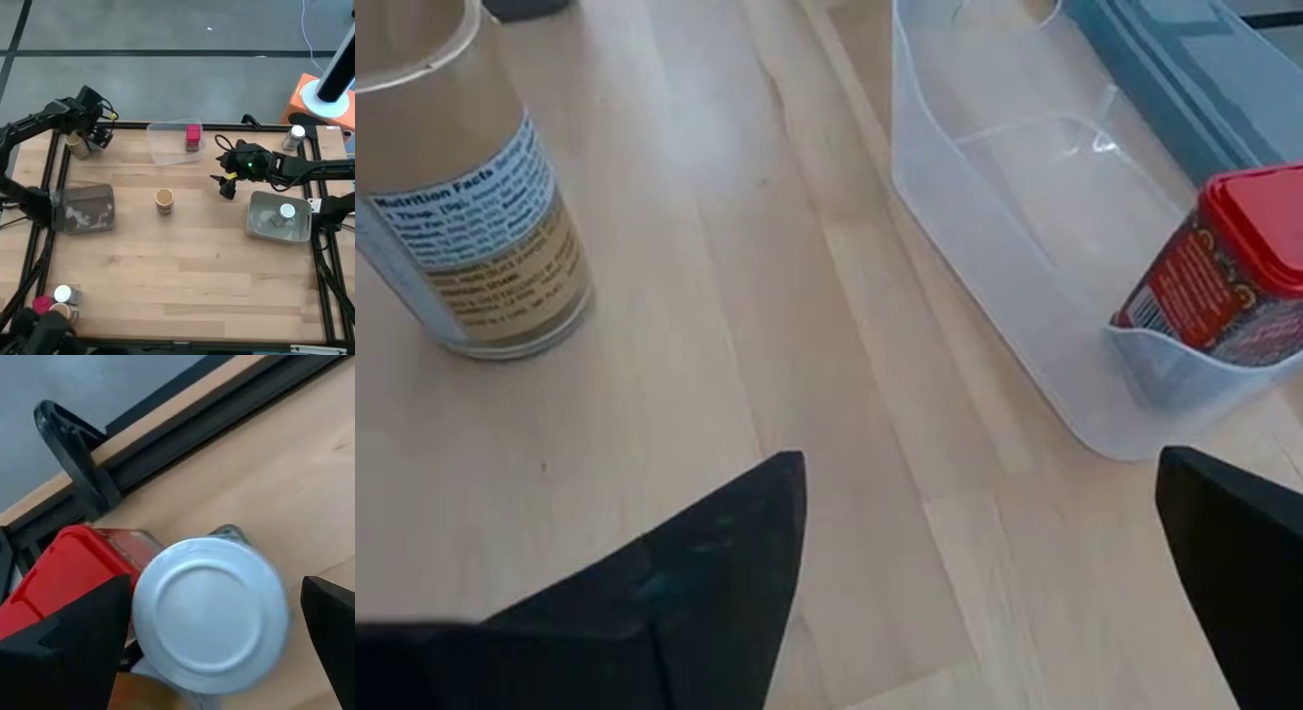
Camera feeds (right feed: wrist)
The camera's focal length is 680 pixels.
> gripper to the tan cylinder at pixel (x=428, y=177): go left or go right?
left
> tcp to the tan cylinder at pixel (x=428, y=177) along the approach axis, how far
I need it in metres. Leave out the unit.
0.078
